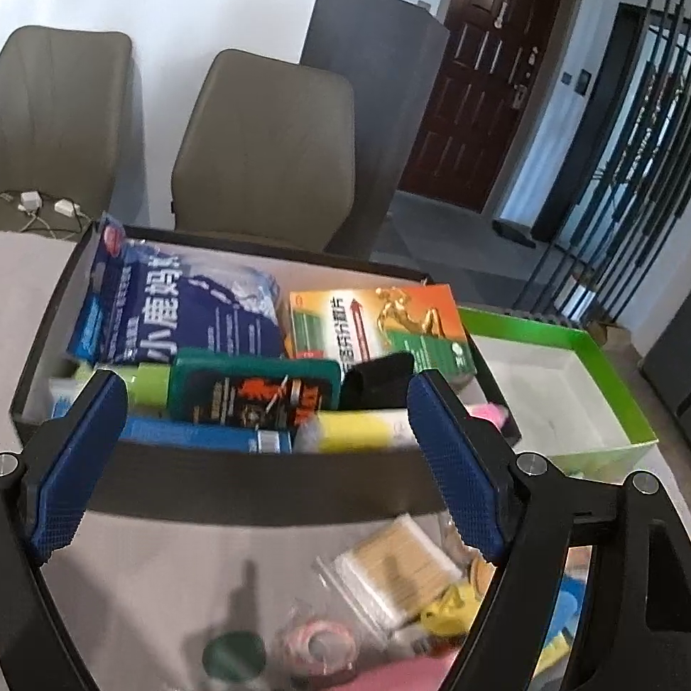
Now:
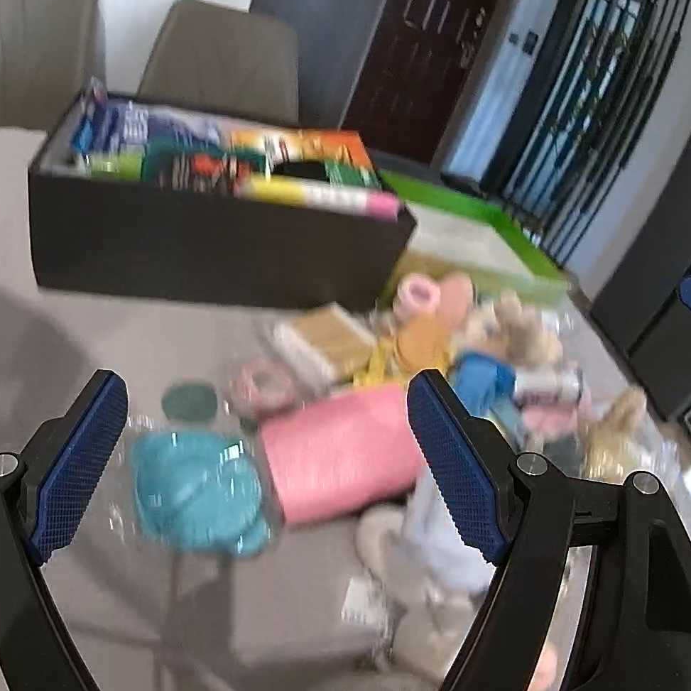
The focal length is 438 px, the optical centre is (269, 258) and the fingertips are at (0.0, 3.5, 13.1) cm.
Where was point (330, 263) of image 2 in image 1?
[407, 470]
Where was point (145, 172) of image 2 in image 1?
[173, 397]
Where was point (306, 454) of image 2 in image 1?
out of view
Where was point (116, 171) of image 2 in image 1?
[135, 394]
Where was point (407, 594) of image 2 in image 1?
out of view
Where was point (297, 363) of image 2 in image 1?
[360, 606]
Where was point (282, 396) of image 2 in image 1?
[341, 664]
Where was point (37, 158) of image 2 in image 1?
[31, 361]
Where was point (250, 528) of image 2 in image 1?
out of view
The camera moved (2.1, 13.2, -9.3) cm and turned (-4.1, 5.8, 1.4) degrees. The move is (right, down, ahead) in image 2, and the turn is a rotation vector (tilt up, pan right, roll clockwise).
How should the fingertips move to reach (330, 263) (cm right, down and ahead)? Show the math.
Match in image 1: (407, 470)
Lens distortion: too large to triangulate
Depth ≈ 37.5 cm
Right of the camera = (x - centre x) × depth / focal length = (330 - 269) × 37.5 / 438 = 5.2 cm
Down from the camera = (y - centre y) × depth / focal length = (263 - 258) × 37.5 / 438 = 0.4 cm
Offset = (right, down, depth) - fingertips = (5.2, 0.4, 37.5) - (0.0, 3.5, 13.1) = (5.2, -3.1, 24.4) cm
Would the fingertips close on that exact spot? no
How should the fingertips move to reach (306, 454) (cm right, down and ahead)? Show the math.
Match in image 1: out of view, so can't triangulate
Depth ≈ 25.7 cm
Right of the camera ≈ 2.4 cm
Down from the camera ≈ 12.4 cm
Offset = (right, down, depth) - fingertips = (2.4, 12.4, 25.7) - (0.0, 3.5, 13.1) = (2.4, 8.9, 12.6) cm
Would the fingertips close on that exact spot? no
